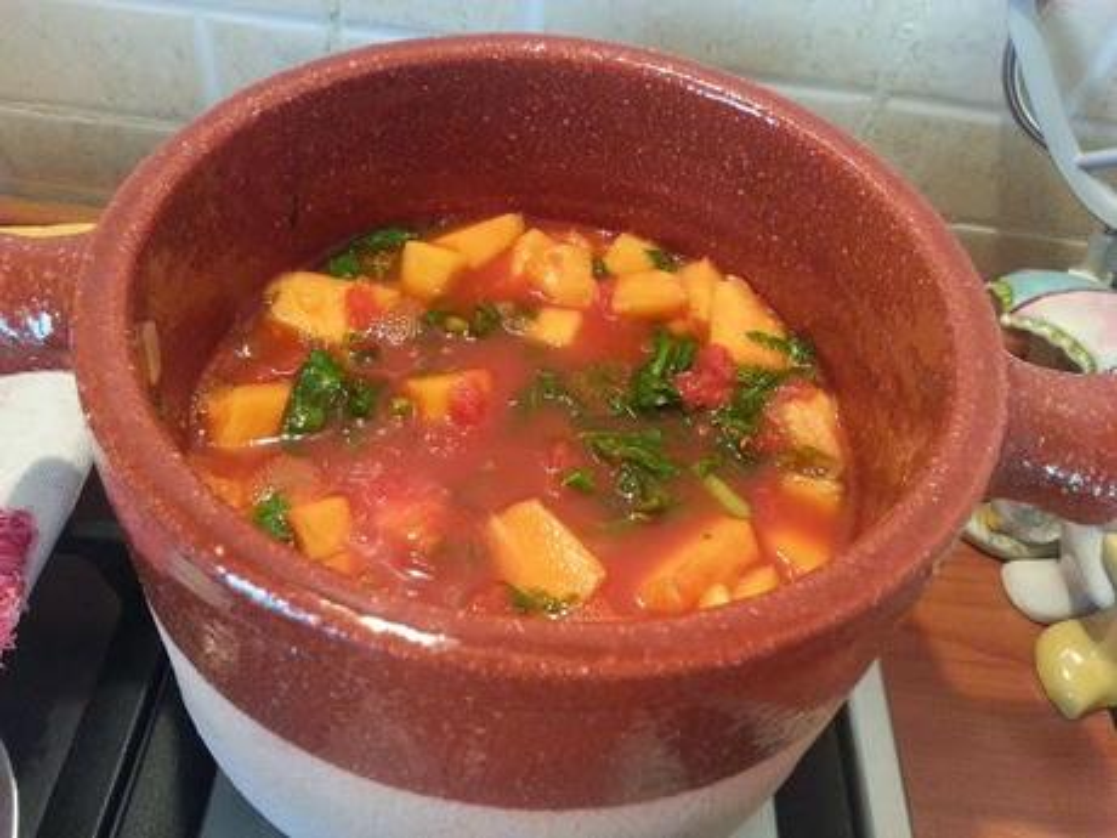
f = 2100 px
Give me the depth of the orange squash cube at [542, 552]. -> 53.3 centimetres
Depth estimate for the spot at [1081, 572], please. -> 61.6 centimetres
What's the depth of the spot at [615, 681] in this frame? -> 44.1 centimetres
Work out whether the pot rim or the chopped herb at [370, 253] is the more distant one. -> the chopped herb
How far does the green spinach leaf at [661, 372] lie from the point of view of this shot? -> 58.4 centimetres
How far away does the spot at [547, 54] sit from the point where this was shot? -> 57.1 centimetres
